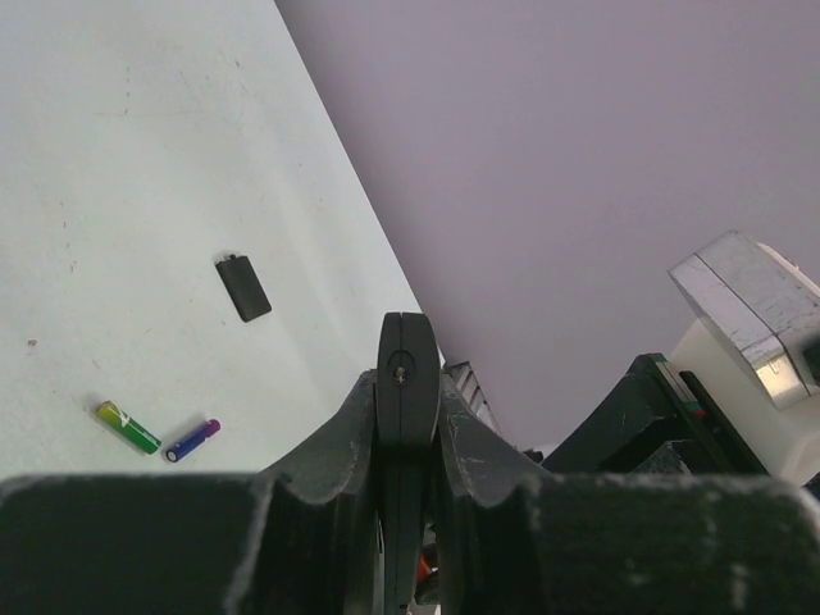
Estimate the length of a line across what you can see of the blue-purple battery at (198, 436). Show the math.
True size ≈ 4.1 cm
Edges: (168, 458), (218, 422)
Size in pixels = √((218 − 168)² + (458 − 422)²) = 62 px
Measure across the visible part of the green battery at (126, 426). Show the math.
True size ≈ 4.4 cm
Edges: (100, 406), (157, 450)
Size in pixels = √((157 − 100)² + (450 − 406)²) = 72 px
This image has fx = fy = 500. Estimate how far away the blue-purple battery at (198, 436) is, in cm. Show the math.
Depth = focal length × true size / size in pixels = 500 × 4.1 / 62 = 33.1 cm
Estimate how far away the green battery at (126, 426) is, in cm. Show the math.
Depth = focal length × true size / size in pixels = 500 × 4.4 / 72 = 30.6 cm
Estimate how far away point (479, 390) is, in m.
0.851
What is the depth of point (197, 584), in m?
0.031
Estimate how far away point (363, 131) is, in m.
0.776
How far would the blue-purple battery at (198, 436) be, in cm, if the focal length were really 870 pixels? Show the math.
Depth = focal length × true size / size in pixels = 870 × 4.1 / 62 = 57.5 cm
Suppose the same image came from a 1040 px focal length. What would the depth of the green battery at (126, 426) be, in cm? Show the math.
Depth = focal length × true size / size in pixels = 1040 × 4.4 / 72 = 63.6 cm
